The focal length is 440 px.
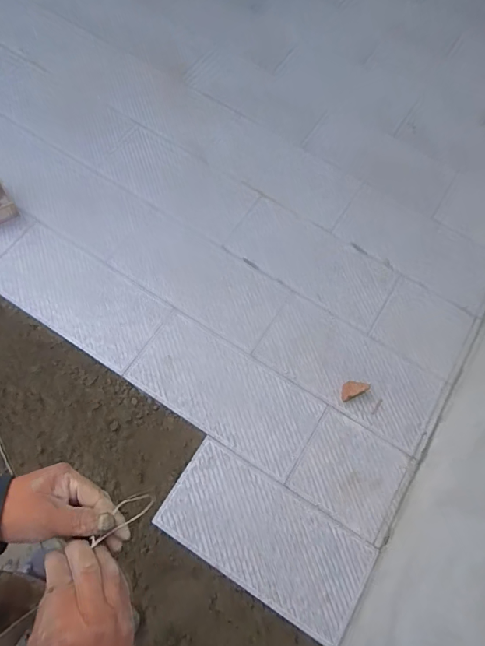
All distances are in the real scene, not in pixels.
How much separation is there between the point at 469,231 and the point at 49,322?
5.507 feet

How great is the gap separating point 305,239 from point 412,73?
3.607 ft

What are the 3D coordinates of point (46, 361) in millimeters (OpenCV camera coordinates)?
(-662, 131, 1389)

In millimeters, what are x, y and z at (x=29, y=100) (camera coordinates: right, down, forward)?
(-998, -1022, 1993)

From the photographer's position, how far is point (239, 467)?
1.350m

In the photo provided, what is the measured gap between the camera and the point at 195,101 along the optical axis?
205.2 centimetres

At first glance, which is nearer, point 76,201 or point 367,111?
point 76,201

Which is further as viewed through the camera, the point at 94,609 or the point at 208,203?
the point at 208,203

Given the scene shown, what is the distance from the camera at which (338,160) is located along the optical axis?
78.17 inches

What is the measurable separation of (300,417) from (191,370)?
0.393m

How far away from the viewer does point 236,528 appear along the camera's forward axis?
1280 mm

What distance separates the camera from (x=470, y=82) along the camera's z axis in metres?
2.291

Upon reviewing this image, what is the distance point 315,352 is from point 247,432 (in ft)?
1.246

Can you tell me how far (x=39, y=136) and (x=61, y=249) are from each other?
2.061ft

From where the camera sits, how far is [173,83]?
6.880 ft

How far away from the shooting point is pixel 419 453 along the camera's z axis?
1480 mm

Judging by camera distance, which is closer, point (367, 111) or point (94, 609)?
point (94, 609)

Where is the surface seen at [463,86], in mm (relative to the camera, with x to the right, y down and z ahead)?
(1007, -1091, 2272)

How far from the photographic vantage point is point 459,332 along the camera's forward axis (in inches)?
66.89

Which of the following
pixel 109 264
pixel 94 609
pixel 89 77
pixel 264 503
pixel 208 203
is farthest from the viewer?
pixel 89 77

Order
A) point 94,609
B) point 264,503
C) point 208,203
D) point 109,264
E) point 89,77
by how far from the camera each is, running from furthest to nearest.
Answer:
point 89,77 > point 208,203 > point 109,264 > point 264,503 > point 94,609

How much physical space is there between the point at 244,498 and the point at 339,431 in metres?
0.385

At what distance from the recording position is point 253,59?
214.0 centimetres
